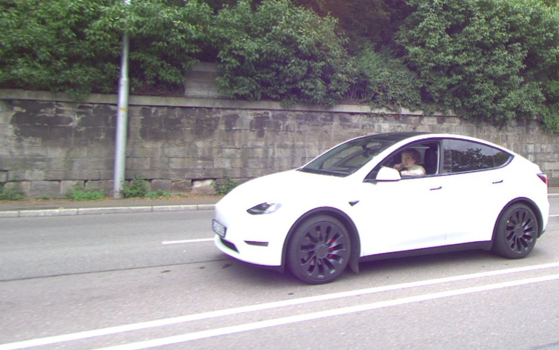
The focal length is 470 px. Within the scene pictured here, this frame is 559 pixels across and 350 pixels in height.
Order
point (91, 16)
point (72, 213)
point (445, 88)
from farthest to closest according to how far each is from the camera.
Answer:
1. point (445, 88)
2. point (91, 16)
3. point (72, 213)

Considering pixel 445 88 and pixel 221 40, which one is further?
pixel 445 88

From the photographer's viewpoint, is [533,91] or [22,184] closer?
[22,184]

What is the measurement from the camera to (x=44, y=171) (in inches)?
424

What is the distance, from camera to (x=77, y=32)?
11977 millimetres

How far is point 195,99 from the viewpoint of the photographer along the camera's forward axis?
1175cm

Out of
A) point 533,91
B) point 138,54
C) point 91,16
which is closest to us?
point 91,16

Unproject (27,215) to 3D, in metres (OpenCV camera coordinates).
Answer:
(-4.49, 0.66, 9.11)

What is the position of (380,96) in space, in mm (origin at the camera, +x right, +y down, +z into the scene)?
(2938, -2186, 13400)

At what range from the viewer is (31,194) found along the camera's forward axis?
10.7 meters

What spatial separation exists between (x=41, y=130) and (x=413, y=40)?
405 inches

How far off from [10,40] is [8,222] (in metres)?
3.80

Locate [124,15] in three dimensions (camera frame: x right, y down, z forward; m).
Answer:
(-3.31, -3.30, 10.39)

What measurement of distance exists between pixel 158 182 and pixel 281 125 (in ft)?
11.0

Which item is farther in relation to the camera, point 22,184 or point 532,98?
point 532,98

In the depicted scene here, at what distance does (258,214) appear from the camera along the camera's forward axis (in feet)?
16.1

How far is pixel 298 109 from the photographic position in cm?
1270

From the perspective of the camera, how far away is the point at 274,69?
12.3 meters

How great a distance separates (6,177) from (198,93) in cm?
437

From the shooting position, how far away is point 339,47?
515 inches

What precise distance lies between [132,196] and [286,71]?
15.0 ft

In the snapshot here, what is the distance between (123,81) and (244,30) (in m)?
3.10

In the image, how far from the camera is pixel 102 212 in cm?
951
